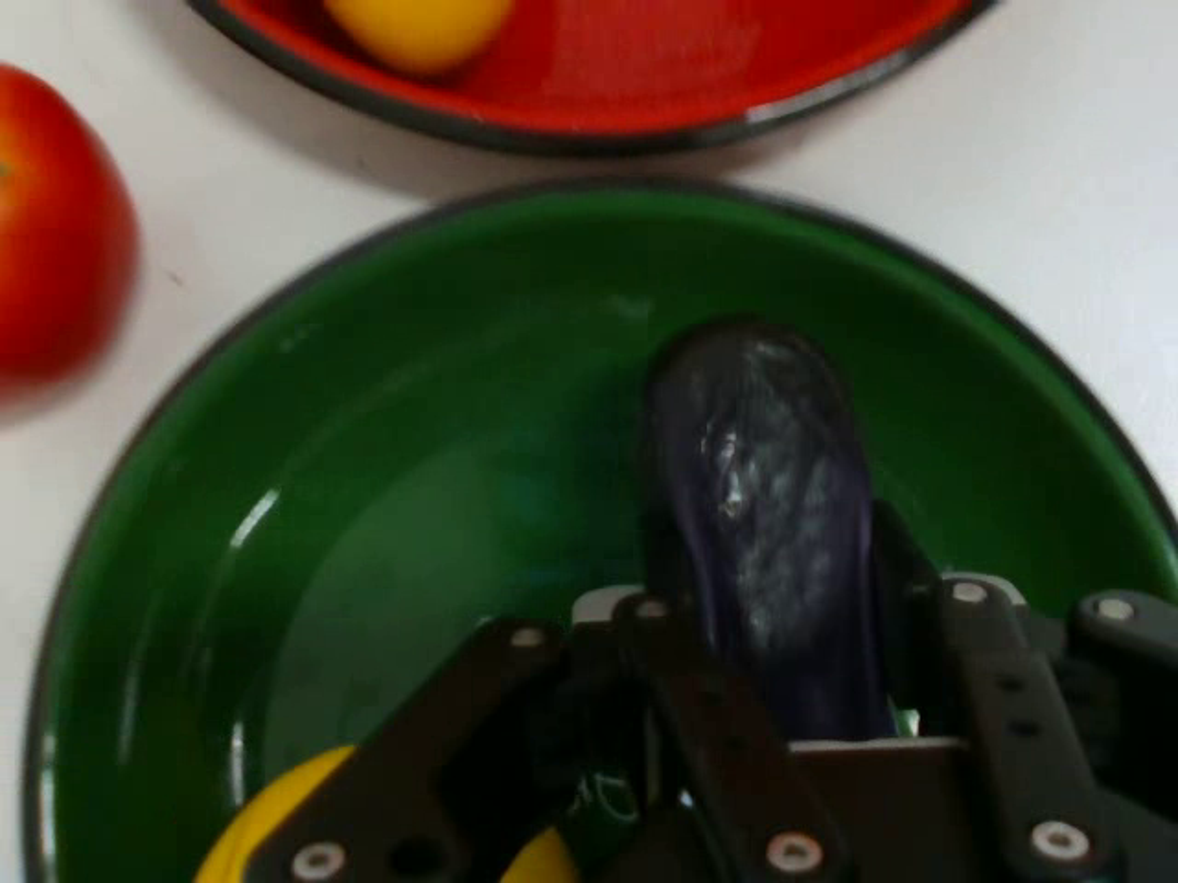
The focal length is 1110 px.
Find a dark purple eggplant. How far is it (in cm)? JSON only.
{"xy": [764, 514], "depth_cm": 18.0}
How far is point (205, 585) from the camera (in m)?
0.230
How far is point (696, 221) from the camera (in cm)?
22.0
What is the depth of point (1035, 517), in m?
0.221
